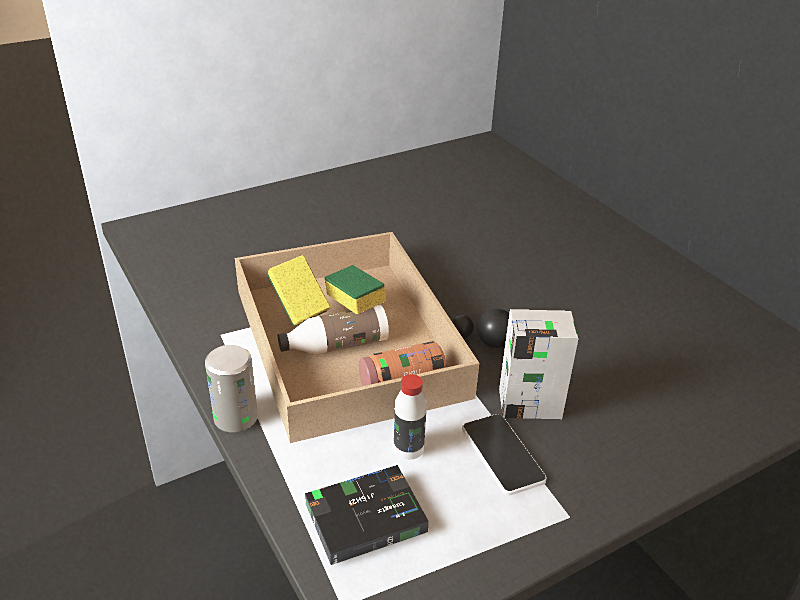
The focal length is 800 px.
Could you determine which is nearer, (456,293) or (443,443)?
(443,443)

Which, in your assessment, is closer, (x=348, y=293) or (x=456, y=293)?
(x=348, y=293)

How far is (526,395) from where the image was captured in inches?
47.56

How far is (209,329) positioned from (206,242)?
0.285 metres

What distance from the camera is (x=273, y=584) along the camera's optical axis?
6.287 feet

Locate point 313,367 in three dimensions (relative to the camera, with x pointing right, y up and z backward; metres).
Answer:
(-0.142, -0.111, -1.314)

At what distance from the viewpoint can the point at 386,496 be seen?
3.531 ft

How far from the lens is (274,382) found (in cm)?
122.2

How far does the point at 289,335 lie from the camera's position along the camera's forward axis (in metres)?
1.311

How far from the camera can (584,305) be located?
1.478 m

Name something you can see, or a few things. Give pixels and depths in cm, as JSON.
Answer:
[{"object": "can", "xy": [232, 388], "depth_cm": 114.0}, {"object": "box", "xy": [365, 514], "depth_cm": 105.1}]

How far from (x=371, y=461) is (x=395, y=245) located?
479mm

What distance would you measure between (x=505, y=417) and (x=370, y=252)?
454 millimetres

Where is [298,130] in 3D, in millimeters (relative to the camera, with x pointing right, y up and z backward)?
(-227, 378, -1788)

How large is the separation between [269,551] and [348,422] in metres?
0.939

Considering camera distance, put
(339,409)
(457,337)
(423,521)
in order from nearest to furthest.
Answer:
(423,521)
(339,409)
(457,337)

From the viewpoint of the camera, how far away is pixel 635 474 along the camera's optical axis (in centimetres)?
115.2

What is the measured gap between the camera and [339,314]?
4.369 ft
